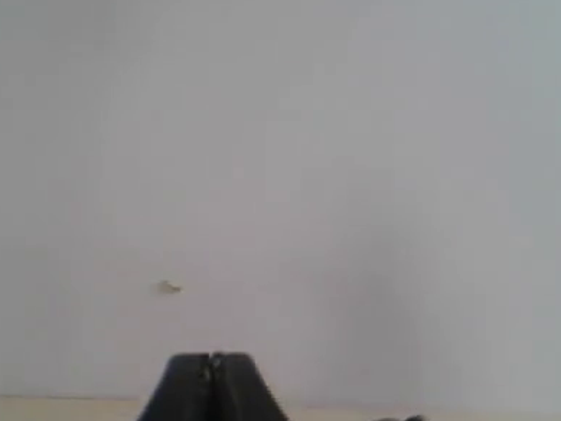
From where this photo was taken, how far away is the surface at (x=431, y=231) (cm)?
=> 74
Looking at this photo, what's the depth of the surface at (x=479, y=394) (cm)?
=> 83
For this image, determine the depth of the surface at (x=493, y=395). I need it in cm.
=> 84
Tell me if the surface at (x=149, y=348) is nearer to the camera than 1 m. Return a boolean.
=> true
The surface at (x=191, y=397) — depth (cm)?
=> 10
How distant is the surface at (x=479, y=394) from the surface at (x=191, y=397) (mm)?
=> 793
